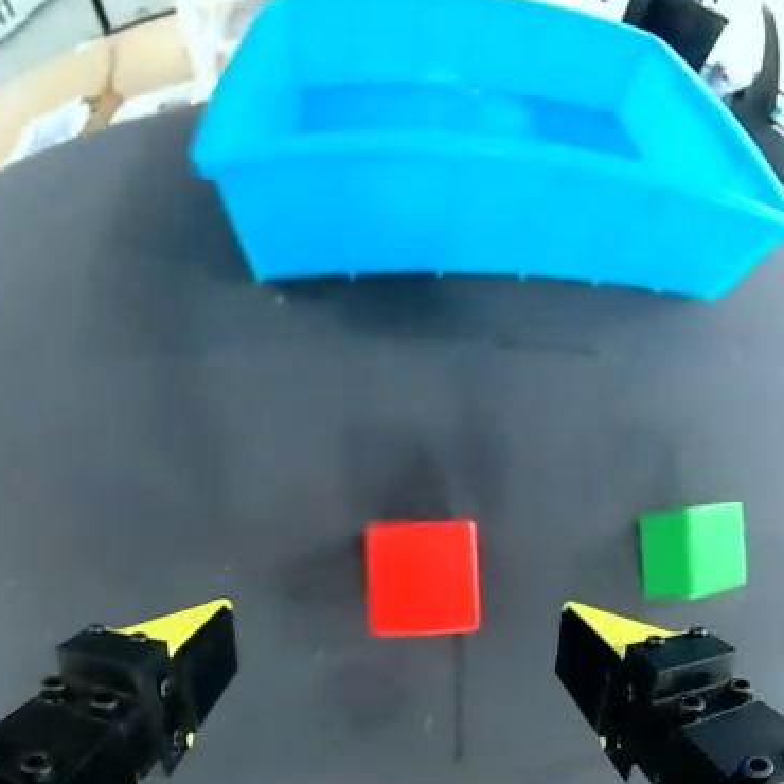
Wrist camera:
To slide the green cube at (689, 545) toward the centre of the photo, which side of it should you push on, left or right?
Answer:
Right.
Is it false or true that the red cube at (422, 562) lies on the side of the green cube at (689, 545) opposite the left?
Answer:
False.
